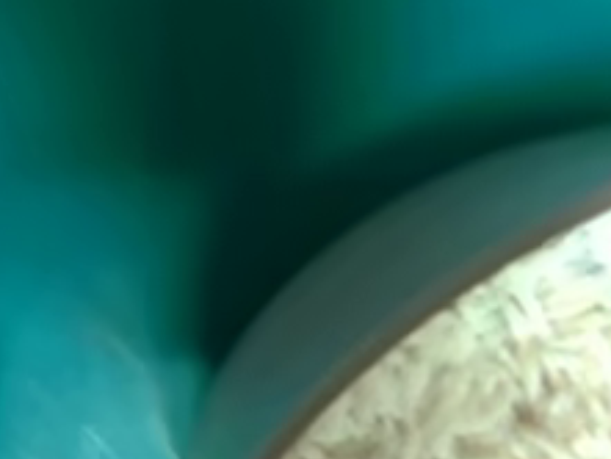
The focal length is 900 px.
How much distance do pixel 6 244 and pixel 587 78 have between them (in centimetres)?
7.1

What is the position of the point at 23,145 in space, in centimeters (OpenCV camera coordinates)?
(-3.4, -1.0, 10.6)

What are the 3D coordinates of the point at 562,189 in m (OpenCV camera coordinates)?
(0.028, -0.004, 0.109)

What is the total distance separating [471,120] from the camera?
10.9cm

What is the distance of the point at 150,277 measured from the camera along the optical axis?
0.112 metres

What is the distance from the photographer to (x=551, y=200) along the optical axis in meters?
0.108

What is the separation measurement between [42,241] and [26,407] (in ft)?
0.081

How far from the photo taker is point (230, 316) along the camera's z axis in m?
0.115

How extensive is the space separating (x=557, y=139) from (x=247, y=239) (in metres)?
0.037

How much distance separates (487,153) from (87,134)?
0.047 metres

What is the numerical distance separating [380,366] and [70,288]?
4.0 centimetres

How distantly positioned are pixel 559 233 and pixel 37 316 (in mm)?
64

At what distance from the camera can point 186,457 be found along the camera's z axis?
11.9 centimetres

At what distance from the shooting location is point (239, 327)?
116 millimetres

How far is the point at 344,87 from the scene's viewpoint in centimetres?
10.7

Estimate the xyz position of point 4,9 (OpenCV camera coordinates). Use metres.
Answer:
(-0.035, -0.025, 0.101)

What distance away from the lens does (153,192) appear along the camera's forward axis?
10.9 centimetres

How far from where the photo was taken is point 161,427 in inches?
4.72
